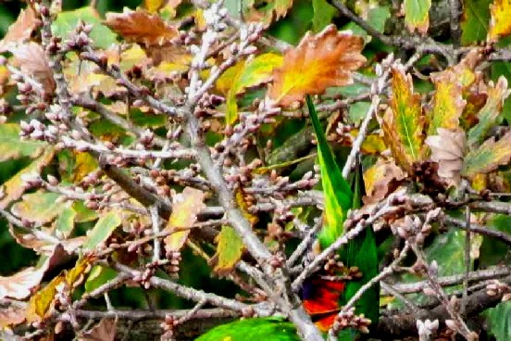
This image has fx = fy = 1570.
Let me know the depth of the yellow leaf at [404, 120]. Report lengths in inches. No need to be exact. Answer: 38 inches.
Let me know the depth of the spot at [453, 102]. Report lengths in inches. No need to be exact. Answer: 38 inches.
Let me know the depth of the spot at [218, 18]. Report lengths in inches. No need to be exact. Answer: 36 inches.
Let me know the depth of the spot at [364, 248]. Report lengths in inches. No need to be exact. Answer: 42 inches.
